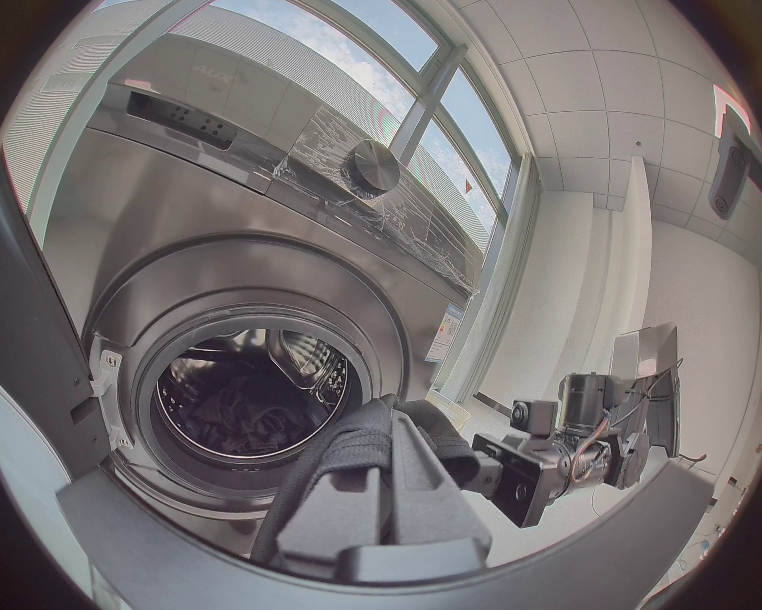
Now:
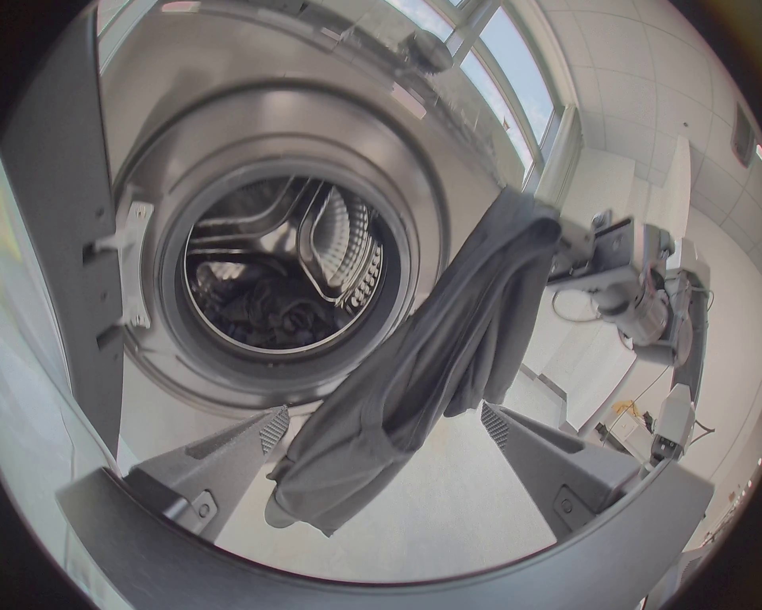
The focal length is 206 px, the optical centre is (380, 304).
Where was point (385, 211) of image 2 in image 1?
[339, 344]
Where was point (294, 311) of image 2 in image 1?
[266, 416]
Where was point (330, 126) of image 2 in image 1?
[275, 275]
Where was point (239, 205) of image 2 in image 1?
hidden
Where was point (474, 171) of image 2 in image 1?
[427, 282]
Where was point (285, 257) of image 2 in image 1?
[256, 352]
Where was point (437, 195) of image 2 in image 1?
[391, 315]
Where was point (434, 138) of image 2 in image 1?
[382, 265]
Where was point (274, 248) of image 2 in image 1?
[245, 346]
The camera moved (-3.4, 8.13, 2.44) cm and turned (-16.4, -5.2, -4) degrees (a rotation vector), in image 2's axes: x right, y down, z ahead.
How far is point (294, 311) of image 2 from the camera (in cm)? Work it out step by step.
Match in image 1: (266, 416)
Lens distortion: too large to triangulate
Depth by eye ≈ 37.4 cm
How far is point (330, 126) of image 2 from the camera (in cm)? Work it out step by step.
Match in image 1: (275, 275)
Lens distortion: too large to triangulate
Depth by eye ≈ 15.5 cm
